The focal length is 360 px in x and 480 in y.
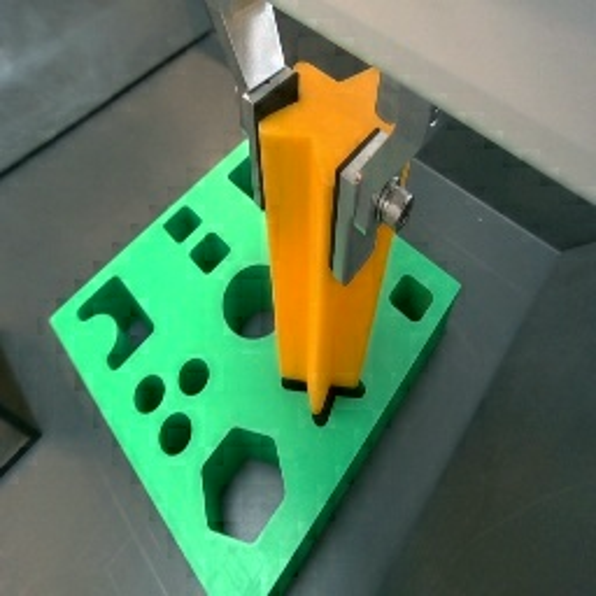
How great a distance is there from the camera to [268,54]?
0.124m

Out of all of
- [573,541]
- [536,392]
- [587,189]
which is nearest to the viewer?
[587,189]

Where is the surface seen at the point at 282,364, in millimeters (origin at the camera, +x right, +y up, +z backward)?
(-5, -31, -224)

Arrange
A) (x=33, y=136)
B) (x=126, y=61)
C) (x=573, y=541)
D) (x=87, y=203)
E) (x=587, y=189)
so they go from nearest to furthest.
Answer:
1. (x=587, y=189)
2. (x=573, y=541)
3. (x=87, y=203)
4. (x=33, y=136)
5. (x=126, y=61)

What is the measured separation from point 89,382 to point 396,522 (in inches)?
9.12

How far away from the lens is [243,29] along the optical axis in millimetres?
116

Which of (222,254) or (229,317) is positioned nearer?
(229,317)

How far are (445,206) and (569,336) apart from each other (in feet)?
0.513

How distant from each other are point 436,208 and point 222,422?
0.276 metres

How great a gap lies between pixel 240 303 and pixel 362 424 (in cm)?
13.5

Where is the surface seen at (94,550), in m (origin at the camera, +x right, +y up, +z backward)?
(-0.142, -0.137, -0.260)

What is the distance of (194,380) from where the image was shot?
276 mm

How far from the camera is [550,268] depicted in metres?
0.337

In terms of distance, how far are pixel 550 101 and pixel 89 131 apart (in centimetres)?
54.9

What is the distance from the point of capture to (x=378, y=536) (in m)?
0.250

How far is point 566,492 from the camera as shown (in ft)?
0.638

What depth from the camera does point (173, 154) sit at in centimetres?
45.1

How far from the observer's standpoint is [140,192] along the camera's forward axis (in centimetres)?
42.5

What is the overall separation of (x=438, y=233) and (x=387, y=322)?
0.458 feet

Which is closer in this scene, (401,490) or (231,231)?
(401,490)

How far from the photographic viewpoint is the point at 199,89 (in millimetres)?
510

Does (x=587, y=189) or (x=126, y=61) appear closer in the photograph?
(x=587, y=189)

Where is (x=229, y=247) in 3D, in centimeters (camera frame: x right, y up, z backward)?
(-5.3, 3.2, -30.9)
